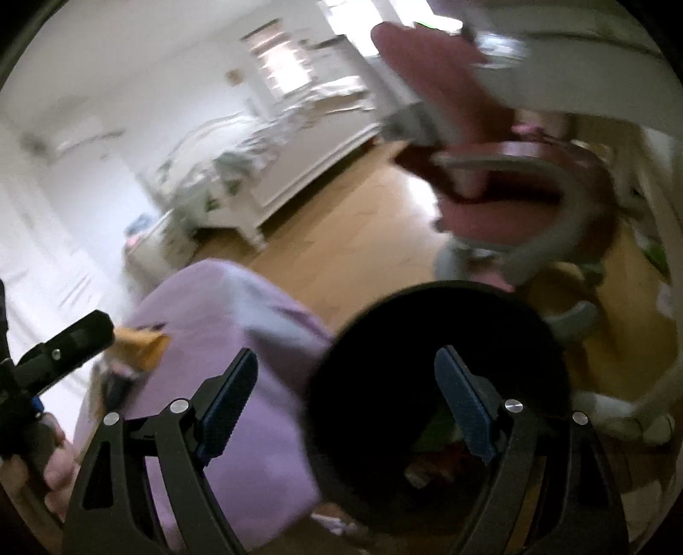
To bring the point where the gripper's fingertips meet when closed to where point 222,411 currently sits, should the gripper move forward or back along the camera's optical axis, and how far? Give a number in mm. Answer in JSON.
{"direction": "back", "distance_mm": 55}

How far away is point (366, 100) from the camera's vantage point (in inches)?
82.31

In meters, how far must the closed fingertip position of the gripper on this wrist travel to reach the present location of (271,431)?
0.145

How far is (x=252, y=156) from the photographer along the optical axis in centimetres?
148.4

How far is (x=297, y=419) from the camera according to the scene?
253 mm

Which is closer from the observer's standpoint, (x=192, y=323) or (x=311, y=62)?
(x=192, y=323)

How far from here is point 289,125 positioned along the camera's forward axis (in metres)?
1.619

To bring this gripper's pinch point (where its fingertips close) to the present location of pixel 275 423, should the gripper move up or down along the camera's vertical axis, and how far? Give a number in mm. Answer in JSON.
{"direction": "down", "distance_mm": 94}

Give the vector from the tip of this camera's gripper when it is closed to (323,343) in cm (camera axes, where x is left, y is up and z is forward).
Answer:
(2.9, -4.5, 24.6)

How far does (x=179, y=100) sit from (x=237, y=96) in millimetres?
918

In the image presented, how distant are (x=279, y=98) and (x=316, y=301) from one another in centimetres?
383.4

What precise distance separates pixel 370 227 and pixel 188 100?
11.295 ft

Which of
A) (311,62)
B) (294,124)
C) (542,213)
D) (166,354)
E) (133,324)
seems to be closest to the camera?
(166,354)

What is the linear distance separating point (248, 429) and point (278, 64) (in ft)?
15.102

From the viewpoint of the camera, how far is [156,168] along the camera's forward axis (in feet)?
8.349

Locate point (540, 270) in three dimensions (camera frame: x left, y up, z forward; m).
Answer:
(-0.318, 0.026, 0.339)

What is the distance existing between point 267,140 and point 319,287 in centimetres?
112.3

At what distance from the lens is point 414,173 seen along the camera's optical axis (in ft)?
1.634

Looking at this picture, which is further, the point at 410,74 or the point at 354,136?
the point at 354,136

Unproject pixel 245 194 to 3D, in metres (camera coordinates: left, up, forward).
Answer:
(0.638, 0.601, 1.573)

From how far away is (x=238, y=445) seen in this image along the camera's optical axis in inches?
6.65

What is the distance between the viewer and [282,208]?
2166 millimetres

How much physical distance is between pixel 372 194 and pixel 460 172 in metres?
1.260

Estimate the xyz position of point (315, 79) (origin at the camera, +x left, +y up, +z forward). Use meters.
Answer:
(0.436, 3.238, 3.180)

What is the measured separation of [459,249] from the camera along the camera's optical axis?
77.1 centimetres

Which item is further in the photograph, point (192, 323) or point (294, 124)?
point (294, 124)

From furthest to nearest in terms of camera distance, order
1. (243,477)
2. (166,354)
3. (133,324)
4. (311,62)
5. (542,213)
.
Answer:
1. (311,62)
2. (133,324)
3. (542,213)
4. (166,354)
5. (243,477)
